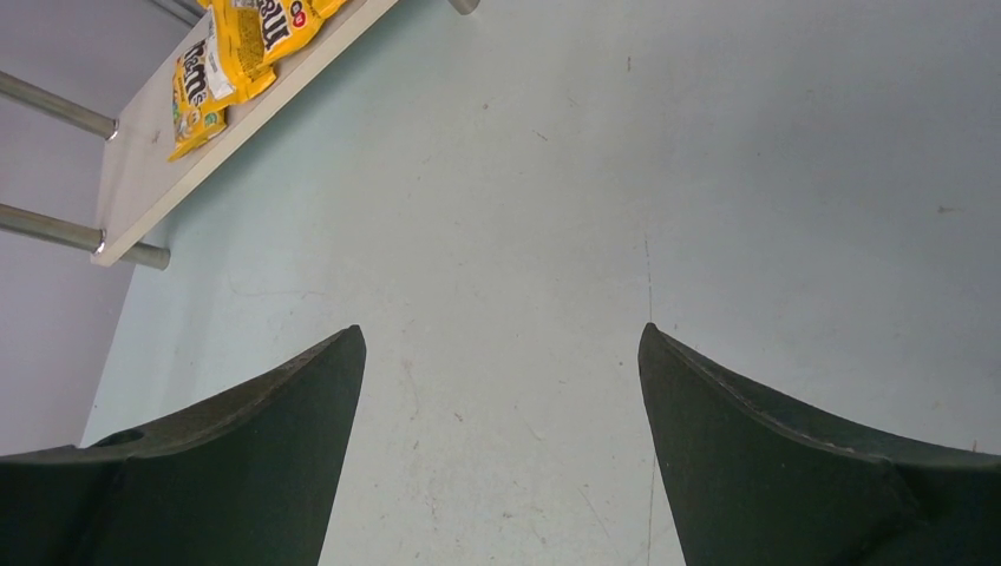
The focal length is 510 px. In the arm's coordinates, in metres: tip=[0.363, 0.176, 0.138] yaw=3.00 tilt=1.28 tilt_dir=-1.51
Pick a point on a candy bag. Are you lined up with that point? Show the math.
Candy bag: pixel (200, 123)
Spot straight below the gripper: (648, 387)
Gap right in the image ≈ -0.338 m
Gap up in the image ≈ 0.240 m
Image right, in the arm's axes = (cos(yaw), sin(yaw)) = (cos(3.00), sin(3.00)) = (-0.990, 0.141)
Image up, in the arm's axes = (-sin(yaw), cos(yaw)) = (-0.141, -0.990)
Move = gap right × image right + gap up × image up = -0.338 × (-0.990, 0.141) + 0.240 × (-0.141, -0.990) = (0.301, -0.285) m
New position = tip + move = (0.363, 0.176) + (0.301, -0.285) = (0.664, -0.109) m
Length of the move = √(0.301² + (-0.285)²) = 0.415 m
Lined up (within 0.02 m)? 0.415 ≥ 0.02, so no
